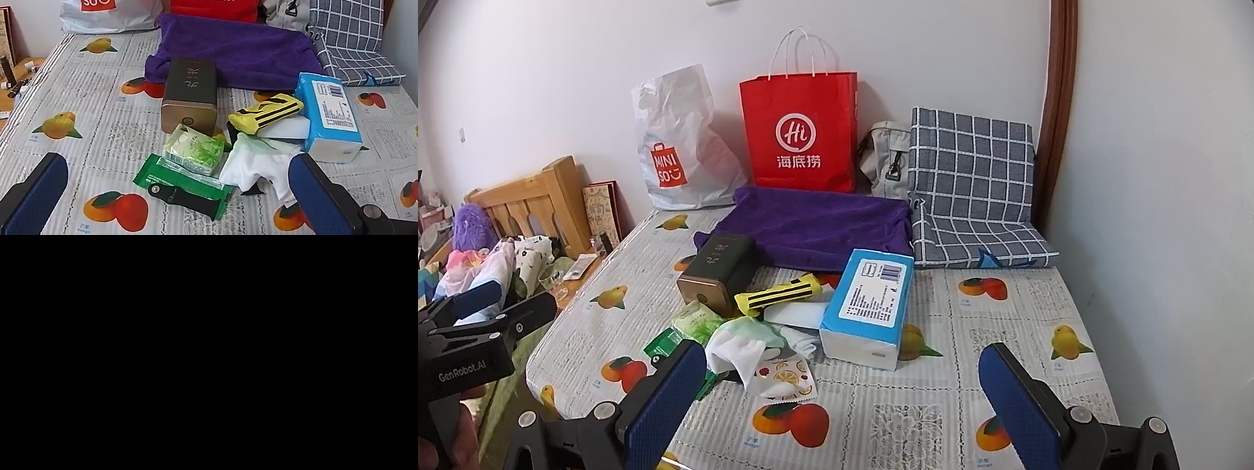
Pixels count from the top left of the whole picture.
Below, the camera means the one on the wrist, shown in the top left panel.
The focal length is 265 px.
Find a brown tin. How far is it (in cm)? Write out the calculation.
Position in the image: (190, 99)
Edge pixels: (164, 94), (217, 99)
Size in the image = √((217 − 164)² + (99 − 94)²) = 53 px
True size ≈ 7.7 cm
Depth = focal length × true size ÷ size in the image = 265 × 7.7 ÷ 53 = 38.5 cm
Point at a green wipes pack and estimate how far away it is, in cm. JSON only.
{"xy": [183, 183], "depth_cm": 33.0}
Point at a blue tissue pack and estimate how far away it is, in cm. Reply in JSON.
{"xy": [329, 116], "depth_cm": 35.8}
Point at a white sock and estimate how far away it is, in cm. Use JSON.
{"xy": [263, 164], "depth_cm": 29.4}
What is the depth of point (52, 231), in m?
0.265
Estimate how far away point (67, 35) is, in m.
0.630
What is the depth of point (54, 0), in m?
0.748
